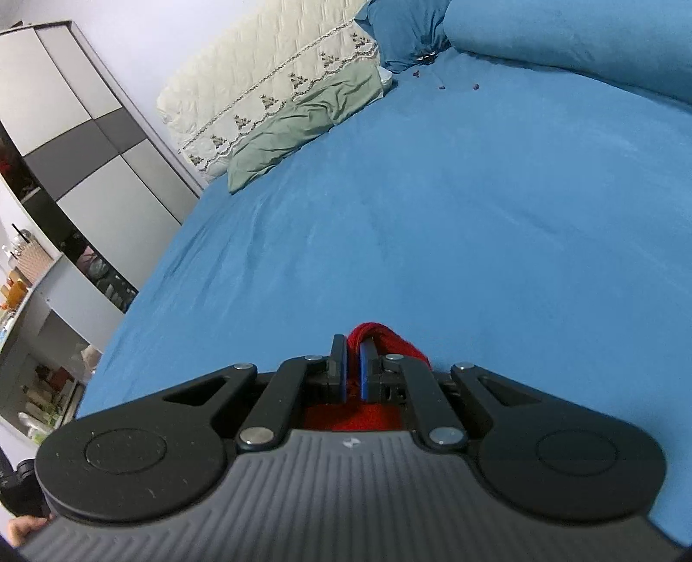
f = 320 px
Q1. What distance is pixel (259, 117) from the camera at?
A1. Approximately 1.157 m

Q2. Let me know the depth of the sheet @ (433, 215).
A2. Approximately 0.321 m

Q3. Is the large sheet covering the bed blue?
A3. Yes, it is blue.

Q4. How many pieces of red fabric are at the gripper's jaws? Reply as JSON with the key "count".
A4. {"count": 1}

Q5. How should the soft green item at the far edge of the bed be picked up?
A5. Pinch a fold and lift gently.

